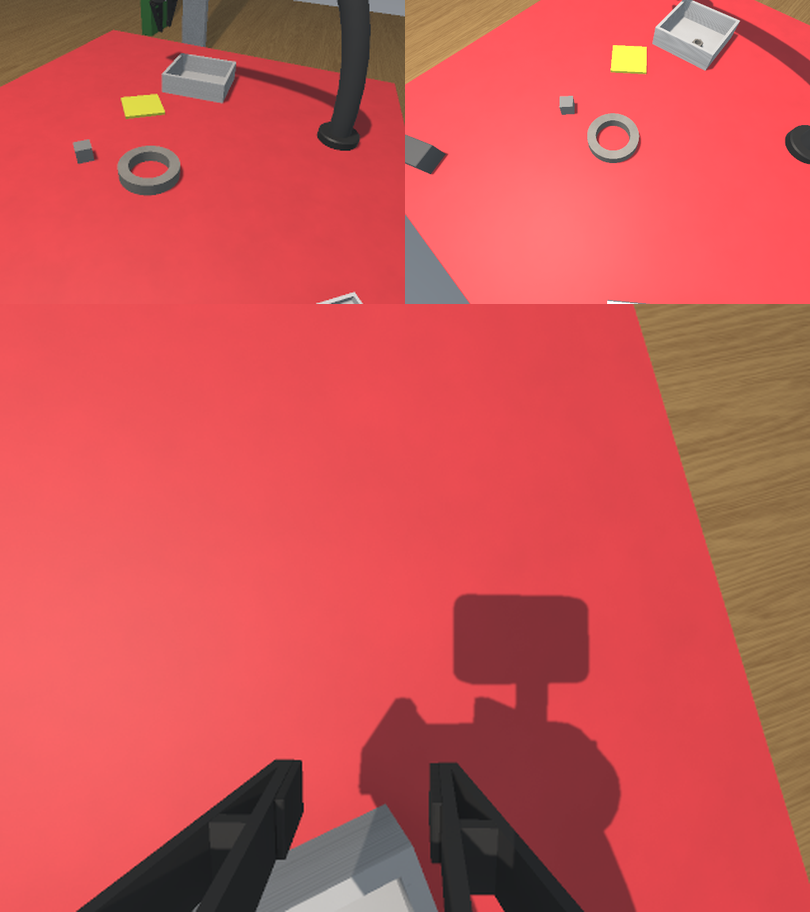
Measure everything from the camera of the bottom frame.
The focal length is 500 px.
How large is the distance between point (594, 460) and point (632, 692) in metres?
0.126

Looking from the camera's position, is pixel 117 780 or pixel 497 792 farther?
pixel 497 792

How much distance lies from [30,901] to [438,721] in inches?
7.06

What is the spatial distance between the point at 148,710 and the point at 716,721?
0.286m

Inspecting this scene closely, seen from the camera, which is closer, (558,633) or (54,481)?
(54,481)

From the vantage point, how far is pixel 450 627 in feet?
0.807

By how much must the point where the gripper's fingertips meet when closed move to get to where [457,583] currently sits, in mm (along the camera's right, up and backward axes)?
(35, 52, -136)

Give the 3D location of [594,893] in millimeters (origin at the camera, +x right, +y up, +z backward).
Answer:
(94, -142, -251)

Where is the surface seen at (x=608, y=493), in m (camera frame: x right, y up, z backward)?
(0.110, 0.062, -0.273)

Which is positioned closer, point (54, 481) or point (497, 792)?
point (54, 481)

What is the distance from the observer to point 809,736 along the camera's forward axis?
1.037 meters

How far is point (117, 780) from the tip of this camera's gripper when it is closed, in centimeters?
14.9

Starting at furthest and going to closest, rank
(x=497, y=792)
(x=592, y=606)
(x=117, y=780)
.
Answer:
(x=592, y=606) → (x=497, y=792) → (x=117, y=780)

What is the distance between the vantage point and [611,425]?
0.908 feet

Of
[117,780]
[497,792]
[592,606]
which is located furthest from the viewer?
[592,606]

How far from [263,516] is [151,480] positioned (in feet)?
0.163

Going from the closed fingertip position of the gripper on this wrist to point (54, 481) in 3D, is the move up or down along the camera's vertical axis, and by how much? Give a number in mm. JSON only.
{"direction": "up", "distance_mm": 93}

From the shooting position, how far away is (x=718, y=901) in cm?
26.7

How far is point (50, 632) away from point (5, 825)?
0.252 feet

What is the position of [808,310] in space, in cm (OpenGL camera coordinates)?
(90.7, 66.8, -113.5)

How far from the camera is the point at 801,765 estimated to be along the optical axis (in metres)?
1.026

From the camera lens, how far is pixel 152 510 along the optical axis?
220 mm

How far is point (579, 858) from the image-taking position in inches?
9.89

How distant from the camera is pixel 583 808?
9.99 inches

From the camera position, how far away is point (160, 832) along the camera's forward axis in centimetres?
21.0

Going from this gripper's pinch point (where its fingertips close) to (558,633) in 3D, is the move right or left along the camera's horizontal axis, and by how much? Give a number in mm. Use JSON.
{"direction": "right", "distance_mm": 87}

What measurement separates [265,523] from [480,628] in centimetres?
11.4
